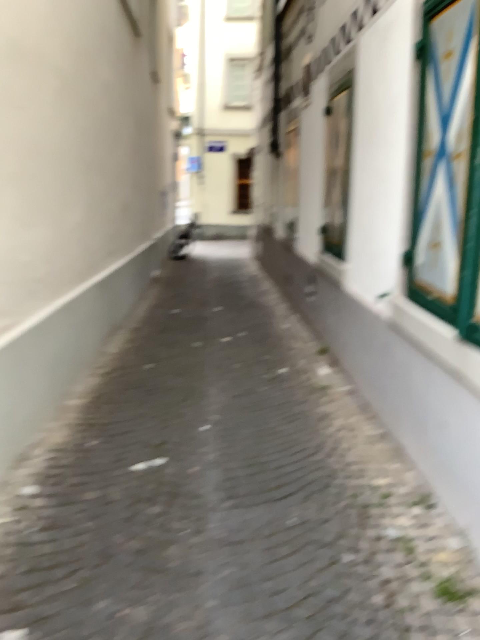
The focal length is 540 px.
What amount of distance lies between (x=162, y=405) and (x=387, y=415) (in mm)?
1564

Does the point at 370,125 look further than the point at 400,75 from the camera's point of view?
Yes

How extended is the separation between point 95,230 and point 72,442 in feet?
7.11

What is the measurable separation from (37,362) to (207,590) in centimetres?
176

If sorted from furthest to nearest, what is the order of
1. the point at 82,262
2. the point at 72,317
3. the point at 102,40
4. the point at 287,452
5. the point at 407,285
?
the point at 102,40 → the point at 82,262 → the point at 72,317 → the point at 287,452 → the point at 407,285

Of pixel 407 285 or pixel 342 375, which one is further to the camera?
pixel 342 375

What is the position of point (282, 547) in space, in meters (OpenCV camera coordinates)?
(0.18, 0.98, 2.31)

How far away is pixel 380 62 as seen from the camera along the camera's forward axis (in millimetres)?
3400

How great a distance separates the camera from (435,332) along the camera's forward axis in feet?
8.22

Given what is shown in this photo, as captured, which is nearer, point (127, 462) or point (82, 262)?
point (127, 462)

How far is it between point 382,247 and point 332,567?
6.24 feet

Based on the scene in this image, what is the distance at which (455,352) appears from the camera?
230 cm

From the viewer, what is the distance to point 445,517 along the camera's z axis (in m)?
2.40

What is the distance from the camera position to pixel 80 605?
1946mm

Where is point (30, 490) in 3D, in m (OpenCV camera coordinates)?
(-1.02, 0.83, 2.62)

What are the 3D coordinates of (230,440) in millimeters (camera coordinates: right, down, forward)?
(-68, 751, 3328)

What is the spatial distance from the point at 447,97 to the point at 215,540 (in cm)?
218

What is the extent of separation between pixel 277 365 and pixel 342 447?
1630 mm

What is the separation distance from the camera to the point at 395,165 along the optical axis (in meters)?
3.08

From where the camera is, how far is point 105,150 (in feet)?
16.3

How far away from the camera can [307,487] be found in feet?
9.10

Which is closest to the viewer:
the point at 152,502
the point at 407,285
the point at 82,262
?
the point at 152,502

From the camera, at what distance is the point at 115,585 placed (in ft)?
6.75
